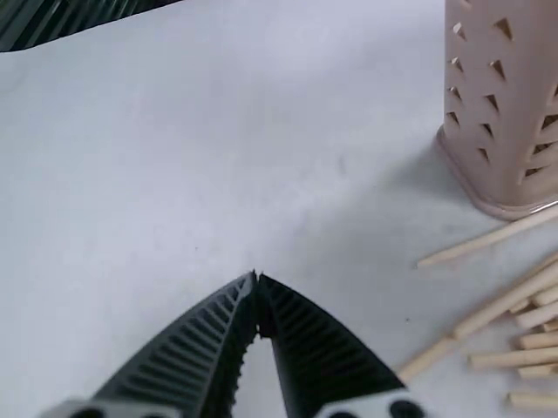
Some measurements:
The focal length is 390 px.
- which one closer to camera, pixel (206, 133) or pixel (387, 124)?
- Pixel (387, 124).
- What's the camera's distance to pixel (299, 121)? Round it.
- Around 0.26 meters.
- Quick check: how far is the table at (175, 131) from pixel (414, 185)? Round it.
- Around 0.18 meters.
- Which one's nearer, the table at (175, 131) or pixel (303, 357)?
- Pixel (303, 357).
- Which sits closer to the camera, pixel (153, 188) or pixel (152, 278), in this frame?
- Pixel (152, 278).
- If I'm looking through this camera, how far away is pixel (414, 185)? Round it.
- Around 0.21 meters.
